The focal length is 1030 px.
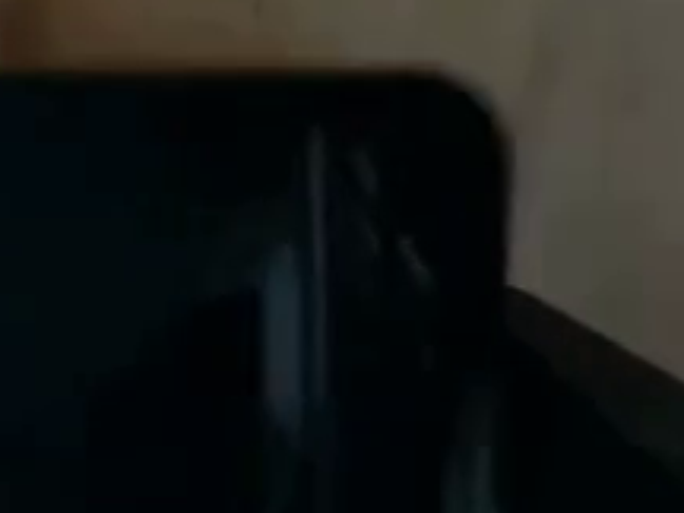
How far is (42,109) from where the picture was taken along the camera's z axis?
0.424 feet

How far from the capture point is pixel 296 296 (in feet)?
0.446

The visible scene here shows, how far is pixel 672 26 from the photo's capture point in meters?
0.129

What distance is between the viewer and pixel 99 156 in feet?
0.431

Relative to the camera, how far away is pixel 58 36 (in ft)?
0.422

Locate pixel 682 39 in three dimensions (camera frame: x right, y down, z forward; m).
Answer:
(0.043, -0.028, 0.129)

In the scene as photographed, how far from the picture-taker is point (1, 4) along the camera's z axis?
0.127 m

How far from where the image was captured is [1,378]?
0.473ft

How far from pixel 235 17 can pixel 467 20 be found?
2.9 cm

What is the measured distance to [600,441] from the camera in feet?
0.260

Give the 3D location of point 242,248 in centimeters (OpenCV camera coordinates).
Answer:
(-1.3, -0.1, 13.4)

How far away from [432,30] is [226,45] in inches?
1.03

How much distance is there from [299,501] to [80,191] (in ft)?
0.176

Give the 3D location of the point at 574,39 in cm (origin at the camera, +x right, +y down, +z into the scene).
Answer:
(2.9, -2.8, 12.9)

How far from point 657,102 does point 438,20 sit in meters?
0.030

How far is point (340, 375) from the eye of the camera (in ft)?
0.459
